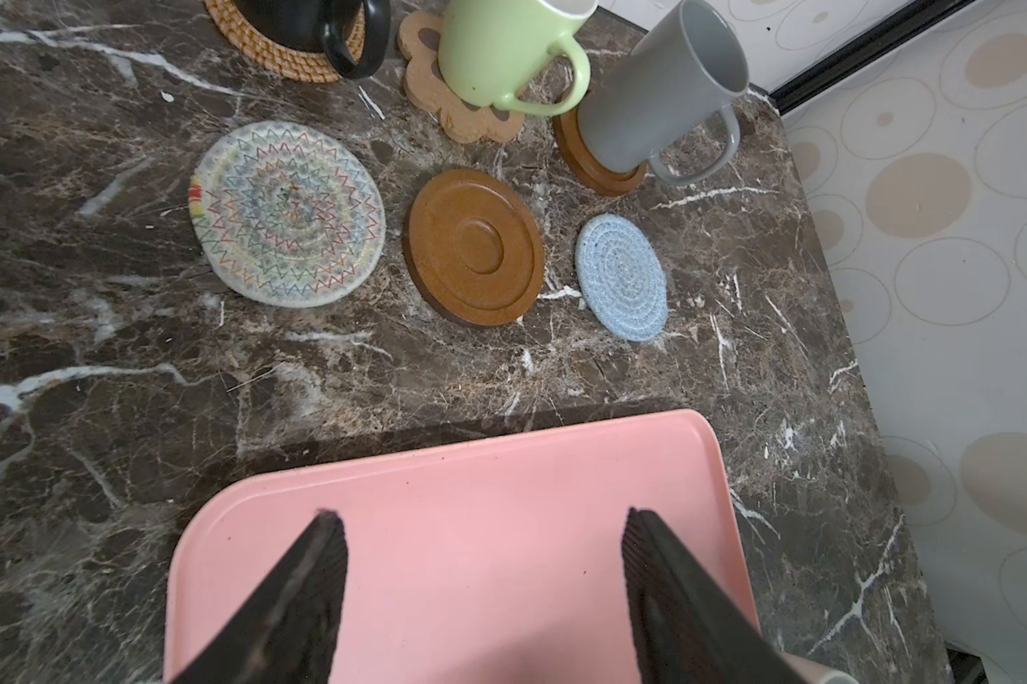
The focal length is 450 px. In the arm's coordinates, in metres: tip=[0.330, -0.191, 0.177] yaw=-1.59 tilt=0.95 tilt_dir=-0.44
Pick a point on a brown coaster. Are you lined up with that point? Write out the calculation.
Brown coaster: pixel (301, 65)
Going straight down, the gripper lands at: (316, 504)
Gap right in the picture ≈ -0.044 m
Gap up in the picture ≈ 0.243 m
Picture right, in the arm's axes = (cos(yaw), sin(yaw)) = (cos(-1.59), sin(-1.59)) = (-0.019, -1.000)
Picture up, in the arm's axes = (-sin(yaw), cos(yaw)) = (1.000, -0.019)
Move = gap right · picture right + gap up · picture up = -0.044 · (-0.019, -1.000) + 0.243 · (1.000, -0.019) = (0.244, 0.039) m
Target = tip + move = (0.330, -0.191) + (0.244, 0.039) = (0.574, -0.152) m
Distance to move = √(0.244² + 0.039²) = 0.247 m
Lined up (within 0.02 m)? 0.247 ≥ 0.02, so no
